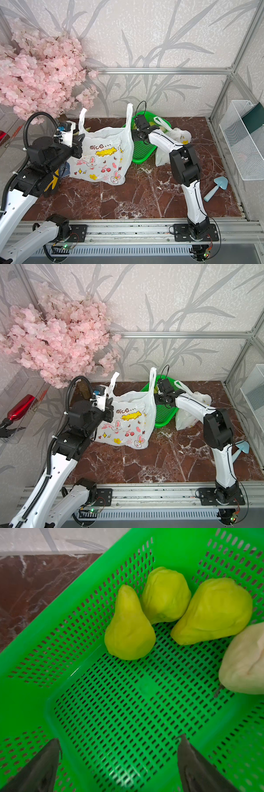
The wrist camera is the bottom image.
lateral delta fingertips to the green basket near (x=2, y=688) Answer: Left by 144 millimeters
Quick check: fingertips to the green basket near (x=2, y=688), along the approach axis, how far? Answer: 87 millimeters
